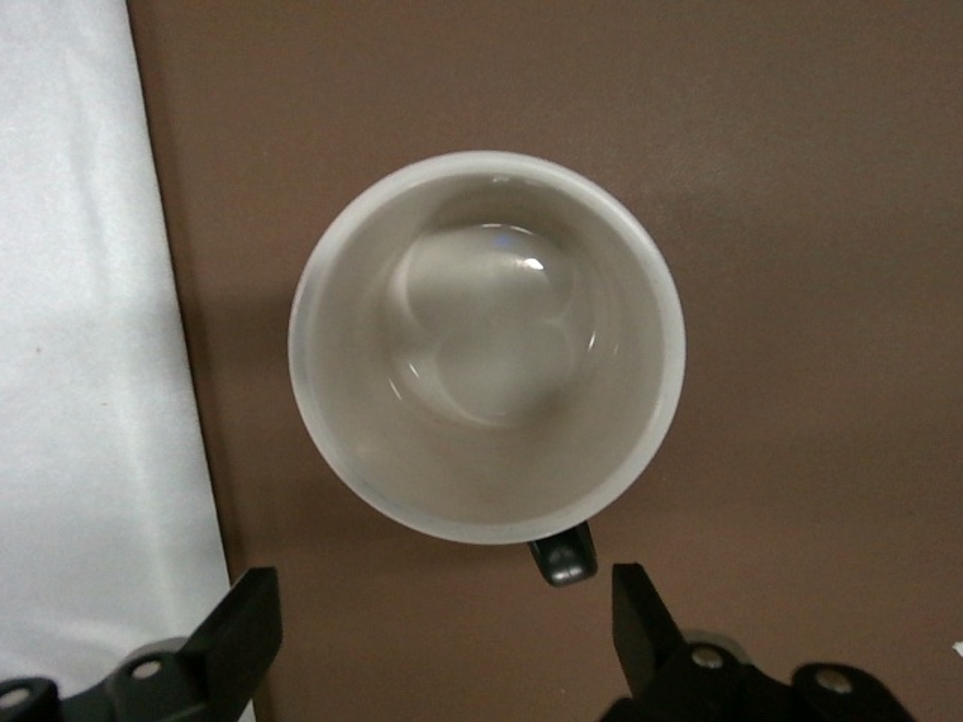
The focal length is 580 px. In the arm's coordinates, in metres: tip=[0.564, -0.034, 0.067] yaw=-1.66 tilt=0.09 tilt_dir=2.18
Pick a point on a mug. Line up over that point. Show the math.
Mug: at (488, 346)
Going straight down, the gripper lands at: (468, 480)
Error right in the image: about 0.009 m
Error up in the image: about 0.055 m
Image right, in the arm's axes = (cos(yaw), sin(yaw)) = (cos(-1.66), sin(-1.66)) = (-0.089, -0.996)
Image up, in the arm's axes = (-sin(yaw), cos(yaw)) = (0.996, -0.089)
Move = error right * image right + error up * image up = 0.009 * (-0.089, -0.996) + 0.055 * (0.996, -0.089) = (0.054, -0.014) m
Target = tip + move = (0.564, -0.034) + (0.054, -0.014) = (0.618, -0.048) m
Length of the move = sqrt(0.054^2 + (-0.014)^2) = 0.056 m
Lined up already (within 0.02 m)? 0.056 >= 0.02, so no
